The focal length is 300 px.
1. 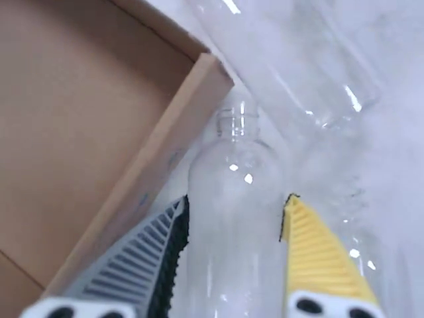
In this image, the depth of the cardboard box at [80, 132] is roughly 6.7 inches.
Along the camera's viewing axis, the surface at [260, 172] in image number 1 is 5.9 inches out.
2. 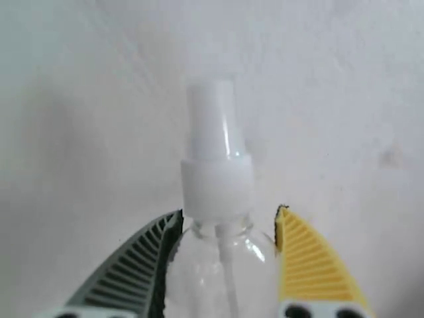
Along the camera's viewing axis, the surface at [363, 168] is 7.9 inches out.
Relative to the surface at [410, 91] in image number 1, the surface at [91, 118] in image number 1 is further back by 1.1 inches.
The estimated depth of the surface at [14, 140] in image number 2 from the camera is 6.6 inches.
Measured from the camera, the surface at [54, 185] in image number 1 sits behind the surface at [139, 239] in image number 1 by 2.9 inches.
